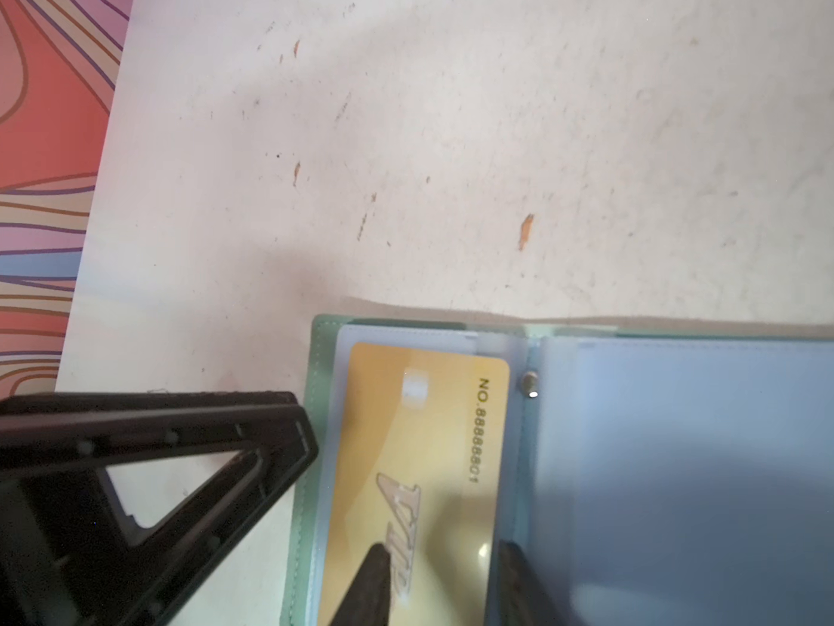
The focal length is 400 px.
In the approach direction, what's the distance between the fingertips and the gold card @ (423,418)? About 2.9 cm along the axis.
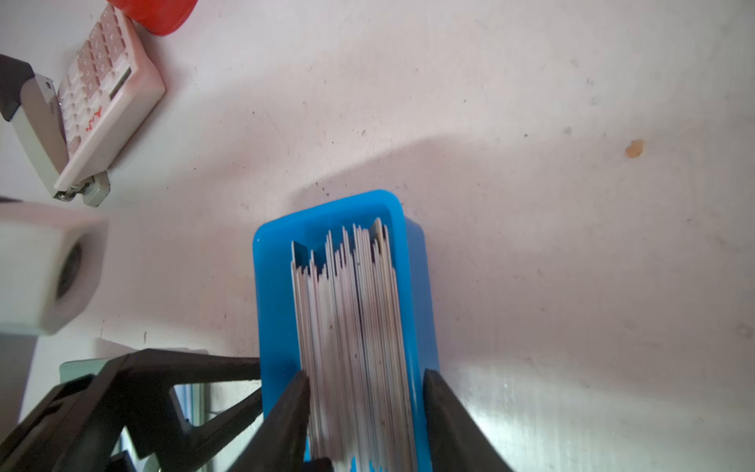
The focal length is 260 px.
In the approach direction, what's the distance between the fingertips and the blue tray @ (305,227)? About 5.4 cm along the axis.
